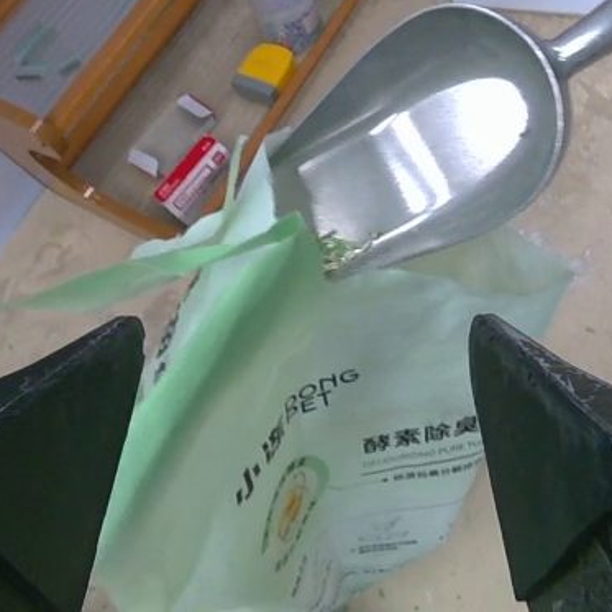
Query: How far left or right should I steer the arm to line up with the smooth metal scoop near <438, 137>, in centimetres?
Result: 4.7 cm to the right
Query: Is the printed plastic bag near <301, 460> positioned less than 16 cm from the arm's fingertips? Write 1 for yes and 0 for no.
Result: 1
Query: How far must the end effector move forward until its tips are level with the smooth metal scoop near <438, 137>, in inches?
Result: 4.2 in
